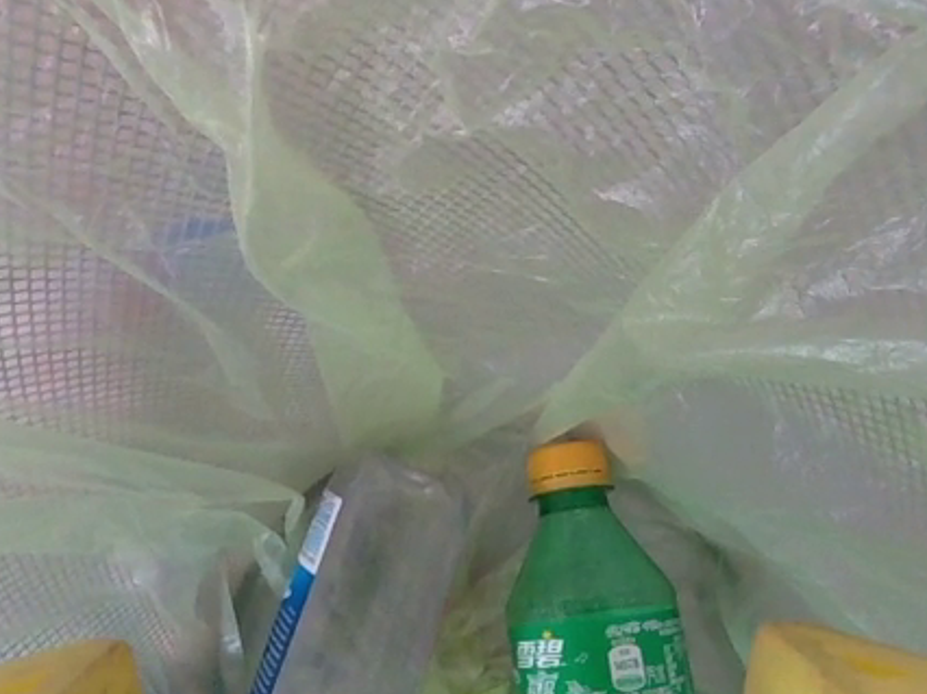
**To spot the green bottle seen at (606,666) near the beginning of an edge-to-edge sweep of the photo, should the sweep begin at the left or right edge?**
right

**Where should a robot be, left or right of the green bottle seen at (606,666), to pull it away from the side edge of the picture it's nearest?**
left

